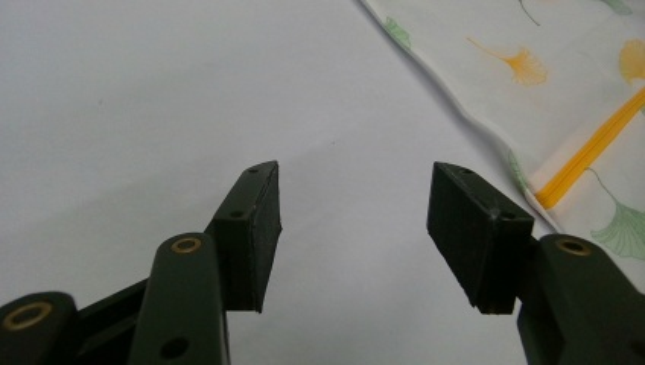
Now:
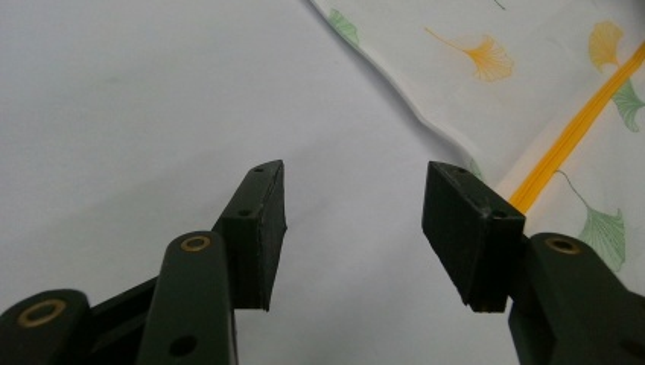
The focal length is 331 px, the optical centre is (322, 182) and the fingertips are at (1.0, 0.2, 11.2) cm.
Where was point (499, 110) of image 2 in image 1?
[534, 111]
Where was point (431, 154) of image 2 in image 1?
[470, 145]
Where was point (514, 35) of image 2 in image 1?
[549, 48]
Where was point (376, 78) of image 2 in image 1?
[424, 77]
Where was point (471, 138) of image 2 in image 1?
[510, 133]
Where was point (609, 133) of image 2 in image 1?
[637, 139]
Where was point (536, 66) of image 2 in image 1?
[568, 75]
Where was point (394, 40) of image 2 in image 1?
[441, 46]
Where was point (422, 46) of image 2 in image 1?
[465, 52]
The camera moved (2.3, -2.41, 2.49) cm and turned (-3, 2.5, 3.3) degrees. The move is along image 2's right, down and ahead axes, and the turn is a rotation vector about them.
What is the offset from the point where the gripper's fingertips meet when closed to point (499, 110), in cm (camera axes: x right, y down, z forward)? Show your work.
In image 1: (534, 111)
Lens distortion: small
With the camera's turn undone = (534, 111) rotated by (3, -2.5, -3.3) degrees = (512, 83)
Disparity in y = 83 − 110 = -27 px
Pixels from centre = 83 − 182 = -99 px
Depth = (focal length × move down − pixels from centre × move ahead) / disparity = (331 × (-2.41) − (-99) × 2.49) / (-27) = (-797.71 − (-246.51)) / (-27) = -551.2 / (-27) = 20.4 cm
Right of the camera = (x − centre x) × depth / focal length = (499 − 322) × 20.4 / 331 = 10.9 cm
Down from the camera = (y − centre y) × depth / focal length = (110 − 182) × 20.4 / 331 = -4.4 cm
From the fingertips = (right, down, depth) − fingertips = (10.9, -4.4, 20.4) − (1.0, 0.2, 11.2) = (9.9, -4.6, 9.2) cm
Between the fingers? no
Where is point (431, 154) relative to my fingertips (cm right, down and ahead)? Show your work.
In image 1: (470, 145)
Lens distortion: small
With the camera's turn undone = (470, 145) rotated by (3, -2.5, -3.3) degrees = (451, 120)
Disparity in y = 120 − 154 = -34 px
Pixels from centre = 120 − 182 = -62 px
Depth = (focal length × move down − pixels from centre × move ahead) / disparity = (331 × (-2.41) − (-62) × 2.49) / (-34) = (-797.71 − (-154.38)) / (-34) = -643.33 / (-34) = 18.9 cm
Right of the camera = (x − centre x) × depth / focal length = (431 − 322) × 18.9 / 331 = 6.2 cm
Down from the camera = (y − centre y) × depth / focal length = (154 − 182) × 18.9 / 331 = -1.6 cm
From the fingertips = (right, down, depth) − fingertips = (6.2, -1.6, 18.9) − (1.0, 0.2, 11.2) = (5.2, -1.8, 7.7) cm
Between the fingers? no
